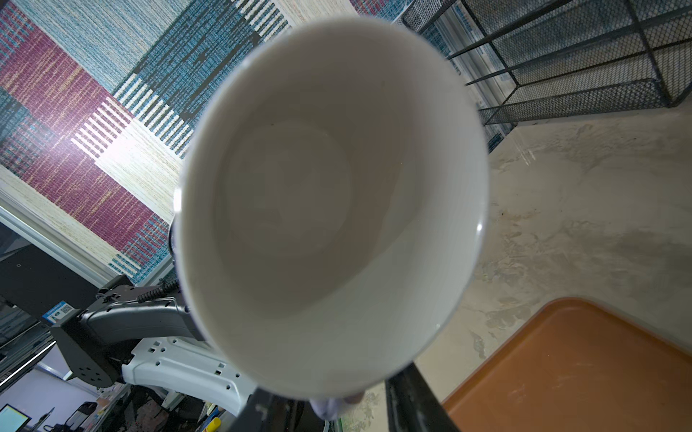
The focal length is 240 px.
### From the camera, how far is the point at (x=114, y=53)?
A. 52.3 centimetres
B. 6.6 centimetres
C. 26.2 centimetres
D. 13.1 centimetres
A

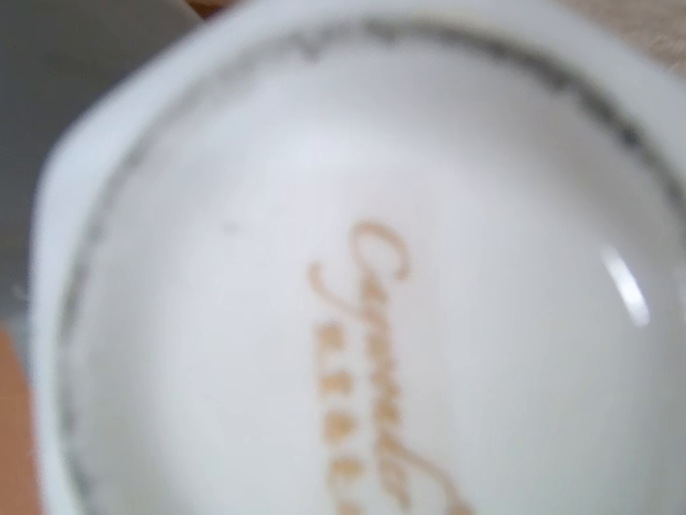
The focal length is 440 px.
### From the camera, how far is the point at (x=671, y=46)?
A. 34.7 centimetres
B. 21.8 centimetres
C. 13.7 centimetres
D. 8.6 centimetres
C

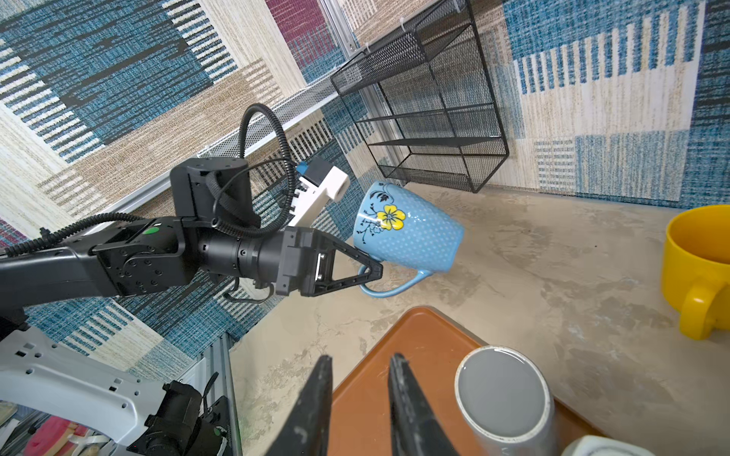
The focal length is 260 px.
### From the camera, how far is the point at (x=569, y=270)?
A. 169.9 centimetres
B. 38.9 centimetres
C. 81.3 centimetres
B

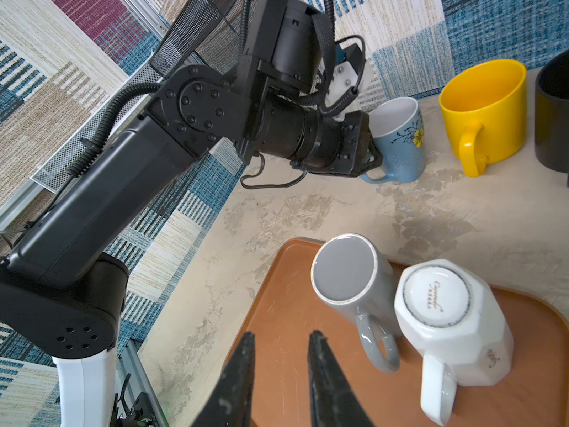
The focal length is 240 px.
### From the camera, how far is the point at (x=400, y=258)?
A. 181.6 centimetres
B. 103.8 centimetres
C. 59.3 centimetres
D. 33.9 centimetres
D

